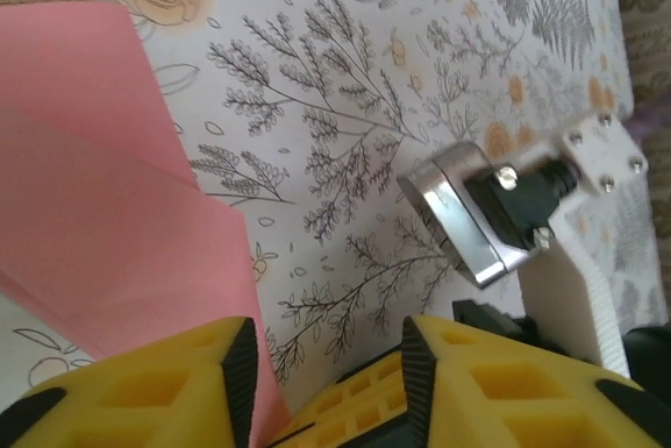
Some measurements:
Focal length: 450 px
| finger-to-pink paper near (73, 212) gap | 7 cm. |
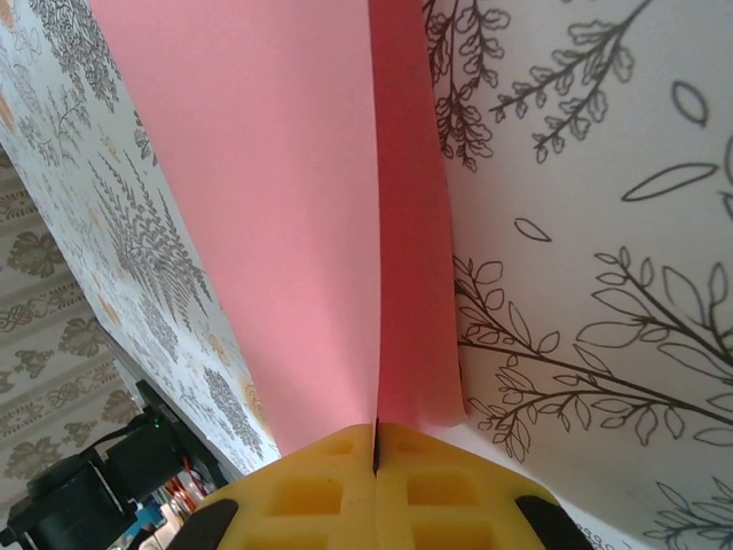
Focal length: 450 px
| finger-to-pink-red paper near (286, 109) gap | 7 cm. |
